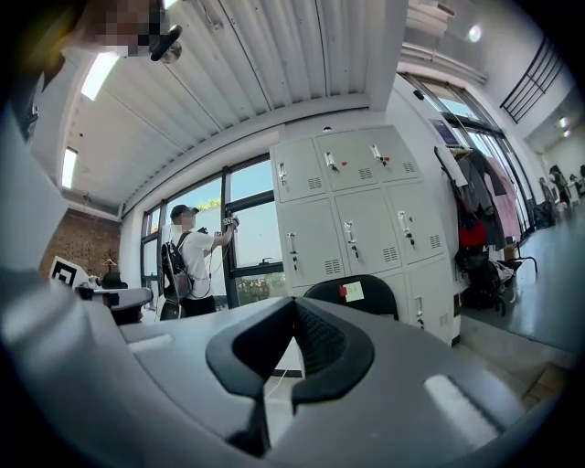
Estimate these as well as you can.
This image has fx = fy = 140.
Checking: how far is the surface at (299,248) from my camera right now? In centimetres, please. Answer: approximately 66.9 centimetres
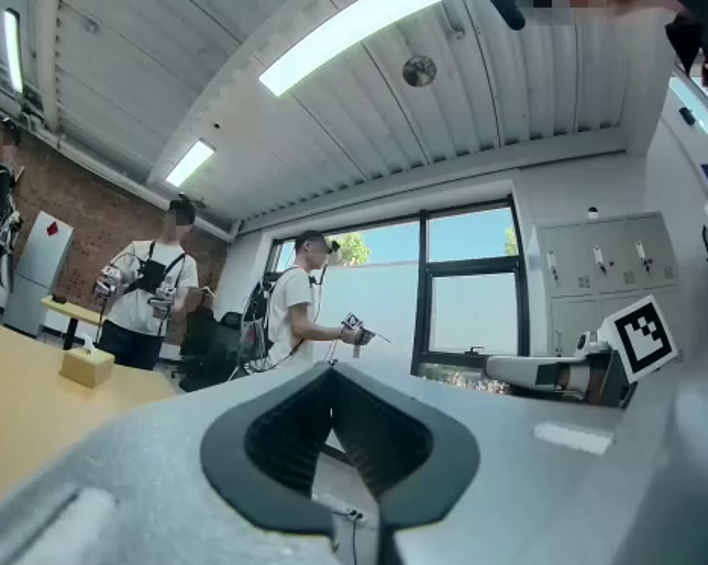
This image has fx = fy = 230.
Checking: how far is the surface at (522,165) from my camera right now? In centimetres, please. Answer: approximately 170.3 centimetres
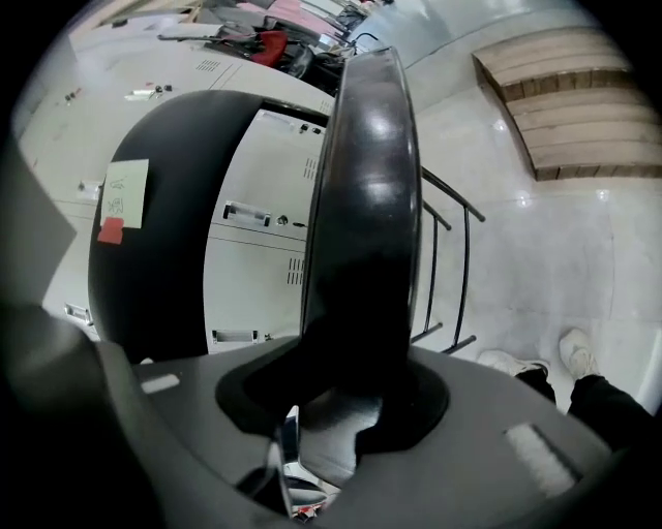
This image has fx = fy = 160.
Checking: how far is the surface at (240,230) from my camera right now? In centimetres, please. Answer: approximately 31.0 centimetres
